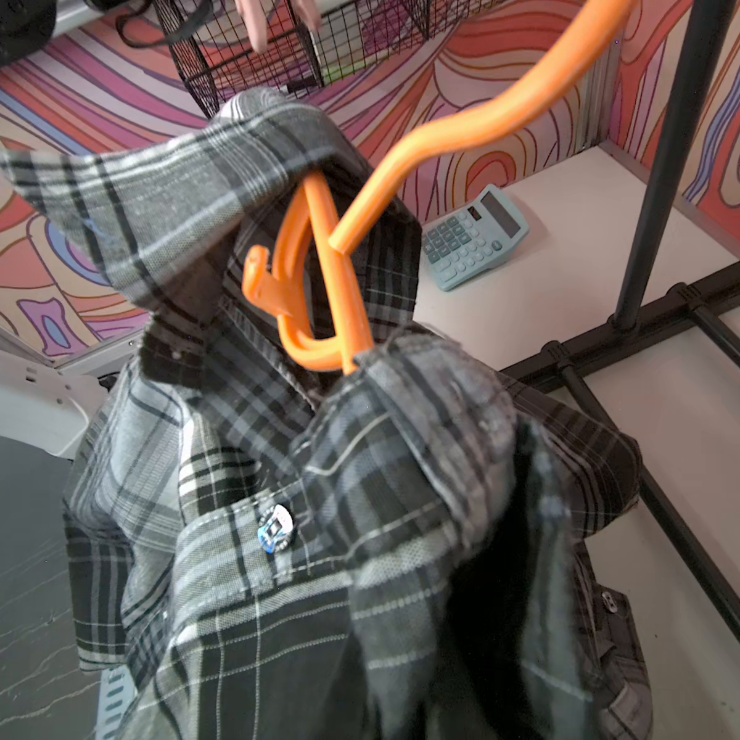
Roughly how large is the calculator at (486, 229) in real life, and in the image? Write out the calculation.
Real span: about 14.8 cm
Endpoints: (429, 268), (517, 209)
Span in the image = sqrt((517 - 429)^2 + (268 - 209)^2) = 106 px
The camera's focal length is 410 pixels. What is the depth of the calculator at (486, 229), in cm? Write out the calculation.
Distance = focal length * real span / span in the image = 410 * 14.8 / 106 = 57.2 cm
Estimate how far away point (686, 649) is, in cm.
33.4
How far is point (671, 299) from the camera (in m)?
0.466
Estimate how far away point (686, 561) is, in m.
0.354
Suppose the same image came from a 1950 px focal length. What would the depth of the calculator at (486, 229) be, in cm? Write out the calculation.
Distance = focal length * real span / span in the image = 1950 * 14.8 / 106 = 272.3 cm
